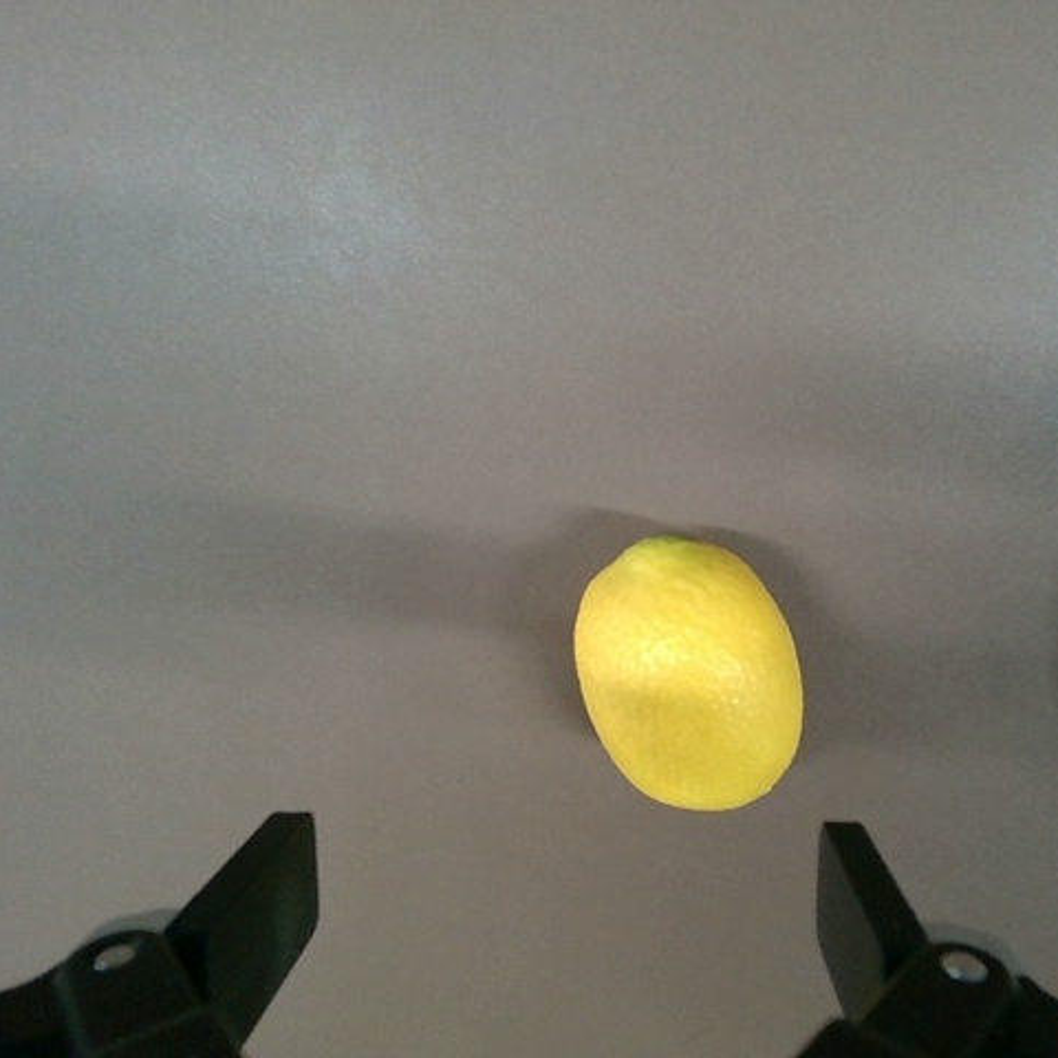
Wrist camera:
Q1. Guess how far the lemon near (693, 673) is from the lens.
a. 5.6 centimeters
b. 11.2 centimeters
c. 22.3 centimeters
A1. c.

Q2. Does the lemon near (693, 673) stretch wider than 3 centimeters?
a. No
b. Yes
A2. b.

